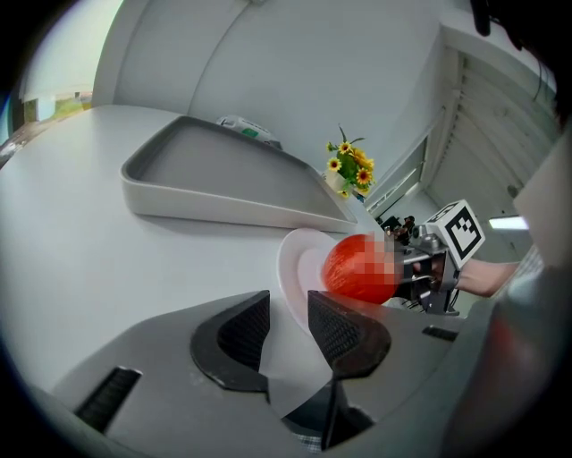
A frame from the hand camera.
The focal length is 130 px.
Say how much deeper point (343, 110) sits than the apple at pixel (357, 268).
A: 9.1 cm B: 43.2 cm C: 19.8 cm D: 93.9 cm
B
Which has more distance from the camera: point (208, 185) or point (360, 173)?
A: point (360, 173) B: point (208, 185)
A
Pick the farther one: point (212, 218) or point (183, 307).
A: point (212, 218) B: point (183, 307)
A
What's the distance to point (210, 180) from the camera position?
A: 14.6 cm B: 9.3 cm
A
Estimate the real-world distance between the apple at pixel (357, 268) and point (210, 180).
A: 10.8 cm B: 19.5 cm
B
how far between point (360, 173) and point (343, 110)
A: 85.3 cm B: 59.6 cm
B
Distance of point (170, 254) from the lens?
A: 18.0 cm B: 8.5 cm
B
